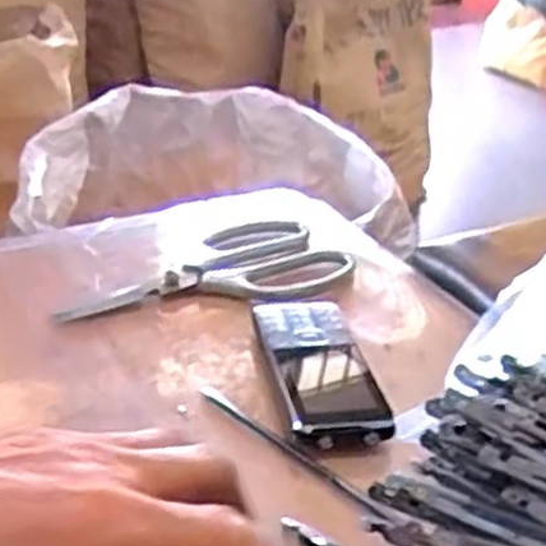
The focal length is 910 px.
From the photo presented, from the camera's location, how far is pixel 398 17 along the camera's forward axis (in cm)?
207.6

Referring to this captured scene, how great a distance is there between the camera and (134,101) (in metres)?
0.951

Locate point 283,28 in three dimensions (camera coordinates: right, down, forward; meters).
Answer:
(0.018, -0.489, 1.931)

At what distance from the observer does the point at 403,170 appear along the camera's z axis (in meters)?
2.116

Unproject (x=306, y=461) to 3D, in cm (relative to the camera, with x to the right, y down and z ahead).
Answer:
(1.7, 9.2, 43.8)

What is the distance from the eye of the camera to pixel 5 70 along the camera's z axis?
88.2 cm

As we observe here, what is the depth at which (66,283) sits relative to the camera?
563mm

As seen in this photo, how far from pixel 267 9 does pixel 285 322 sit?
1518 mm

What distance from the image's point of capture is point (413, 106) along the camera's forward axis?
2.134 meters

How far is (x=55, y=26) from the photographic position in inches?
41.62

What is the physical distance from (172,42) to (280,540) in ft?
5.189

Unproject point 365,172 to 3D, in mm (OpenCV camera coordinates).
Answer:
(79, -85, 814)

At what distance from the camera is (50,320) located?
1.743 ft

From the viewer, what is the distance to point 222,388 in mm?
485

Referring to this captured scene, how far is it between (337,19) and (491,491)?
5.848 feet
